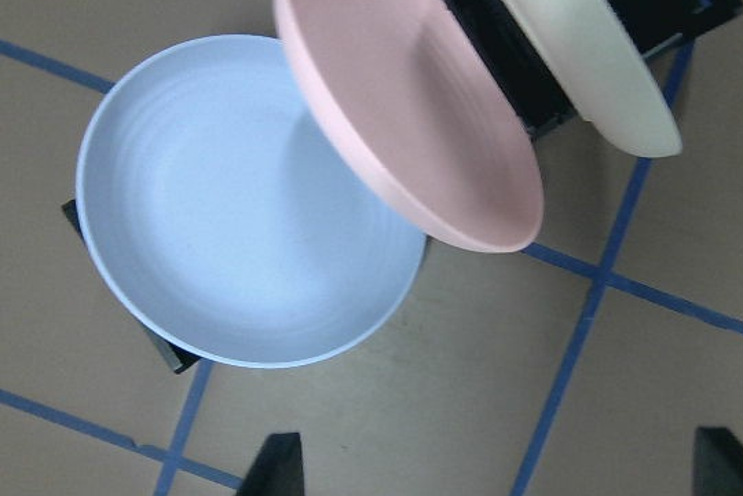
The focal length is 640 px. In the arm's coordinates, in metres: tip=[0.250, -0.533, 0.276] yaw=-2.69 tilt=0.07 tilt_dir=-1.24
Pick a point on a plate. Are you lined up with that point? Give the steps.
Plate: pixel (230, 226)
Spot straight below the gripper: (462, 282)
Gap right in the picture ≈ -0.151 m
Gap up in the picture ≈ 0.043 m
Picture right, in the arm's axes = (cos(yaw), sin(yaw)) = (cos(-2.69), sin(-2.69)) = (-0.900, -0.436)
Picture up, in the arm's axes = (-sin(yaw), cos(yaw)) = (0.436, -0.900)
Move = gap right × picture right + gap up × picture up = -0.151 × (-0.900, -0.436) + 0.043 × (0.436, -0.900) = (0.155, 0.027) m
Target = tip + move = (0.250, -0.533) + (0.155, 0.027) = (0.405, -0.506) m
Distance to move = √(0.155² + 0.027²) = 0.157 m
Lined up (within 0.02 m)? 0.157 ≥ 0.02, so no
